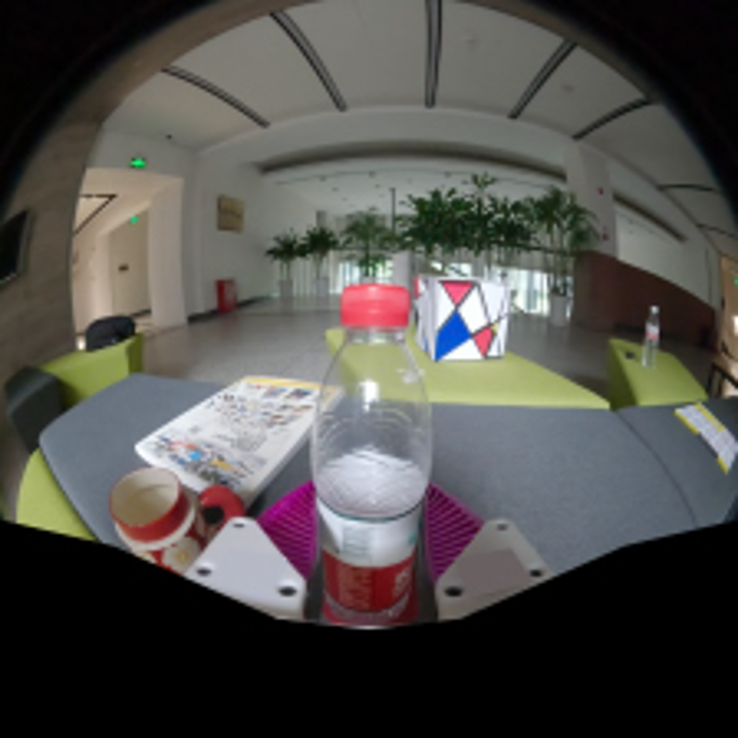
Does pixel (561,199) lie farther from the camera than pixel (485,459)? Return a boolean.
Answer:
true
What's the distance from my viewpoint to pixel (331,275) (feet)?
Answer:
21.2
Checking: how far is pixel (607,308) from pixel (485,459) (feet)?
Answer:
15.4
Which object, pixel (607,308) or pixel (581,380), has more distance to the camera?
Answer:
pixel (607,308)
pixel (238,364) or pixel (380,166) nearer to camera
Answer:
pixel (238,364)
